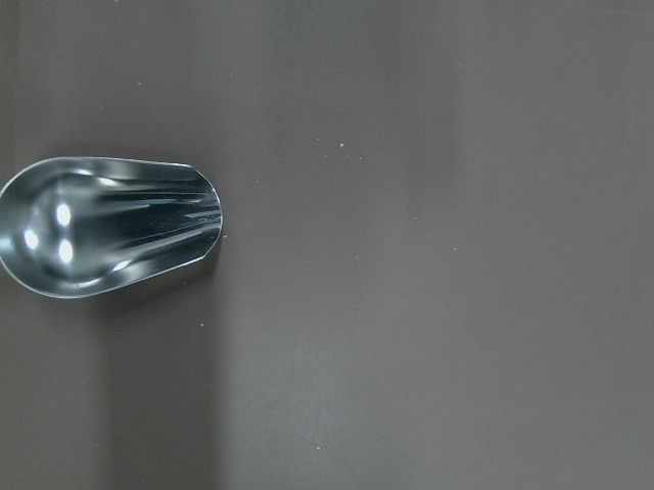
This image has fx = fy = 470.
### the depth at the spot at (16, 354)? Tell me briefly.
I'd say 14.5 in.

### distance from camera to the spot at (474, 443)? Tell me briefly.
Roughly 15.0 in from the viewpoint.

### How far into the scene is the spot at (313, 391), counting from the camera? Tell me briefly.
Looks like 14.8 in.

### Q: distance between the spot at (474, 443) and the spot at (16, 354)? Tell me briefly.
About 14.6 in.

